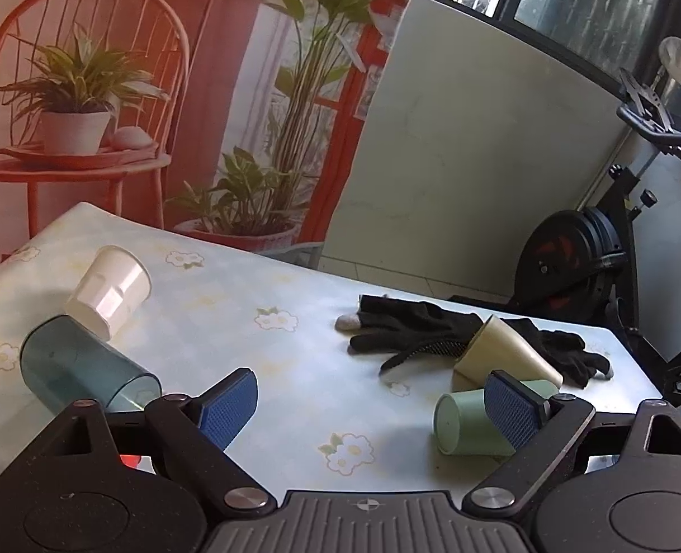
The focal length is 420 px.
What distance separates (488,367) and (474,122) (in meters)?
1.17

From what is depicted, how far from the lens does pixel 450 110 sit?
1307 millimetres

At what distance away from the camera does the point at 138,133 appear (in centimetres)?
72.7

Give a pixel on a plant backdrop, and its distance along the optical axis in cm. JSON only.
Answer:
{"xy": [152, 65], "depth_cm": 65.9}

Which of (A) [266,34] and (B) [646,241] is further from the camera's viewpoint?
(B) [646,241]

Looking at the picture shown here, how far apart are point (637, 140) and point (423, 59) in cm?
91.3

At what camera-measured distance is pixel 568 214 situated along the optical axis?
51.11 inches

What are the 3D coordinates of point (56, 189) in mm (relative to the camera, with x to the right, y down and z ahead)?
(-561, -169, 673)

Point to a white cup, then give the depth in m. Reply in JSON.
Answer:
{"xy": [112, 287], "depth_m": 0.315}

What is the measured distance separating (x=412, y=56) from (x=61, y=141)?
1.04 m

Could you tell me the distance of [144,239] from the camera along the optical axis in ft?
1.57

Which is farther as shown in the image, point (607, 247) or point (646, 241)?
point (646, 241)

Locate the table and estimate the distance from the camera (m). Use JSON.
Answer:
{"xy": [242, 323], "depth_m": 0.412}

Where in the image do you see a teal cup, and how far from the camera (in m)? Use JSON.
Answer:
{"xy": [80, 368], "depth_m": 0.227}

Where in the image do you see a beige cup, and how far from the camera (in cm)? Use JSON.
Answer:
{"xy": [504, 354], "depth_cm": 39.6}

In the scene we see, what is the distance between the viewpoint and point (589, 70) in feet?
4.14

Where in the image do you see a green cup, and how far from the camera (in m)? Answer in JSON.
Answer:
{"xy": [466, 424], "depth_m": 0.313}

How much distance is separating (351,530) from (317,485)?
0.849ft

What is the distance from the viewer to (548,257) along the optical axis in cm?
135.2

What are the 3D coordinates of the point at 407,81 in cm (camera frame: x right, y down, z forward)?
(21.0, -63.1, 124.2)

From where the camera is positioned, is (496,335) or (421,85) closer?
(496,335)

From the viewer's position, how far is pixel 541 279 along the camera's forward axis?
135.9cm

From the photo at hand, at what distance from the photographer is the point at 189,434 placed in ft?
0.27
